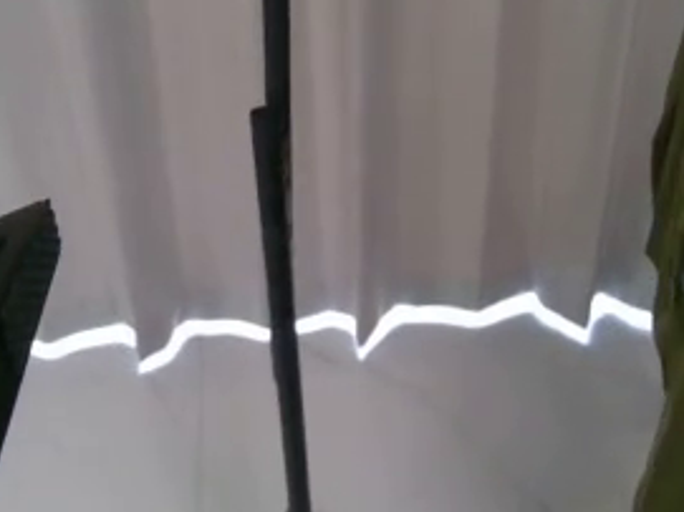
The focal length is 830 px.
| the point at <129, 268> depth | 1.4m. |
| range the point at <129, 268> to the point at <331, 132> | 0.4m. |
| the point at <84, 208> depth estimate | 1.4m. |
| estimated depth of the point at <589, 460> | 1.3m. |
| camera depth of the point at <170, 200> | 1.4m. |
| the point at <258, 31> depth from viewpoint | 1.3m. |
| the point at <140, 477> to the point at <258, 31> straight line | 0.7m. |
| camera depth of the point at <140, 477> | 1.3m. |
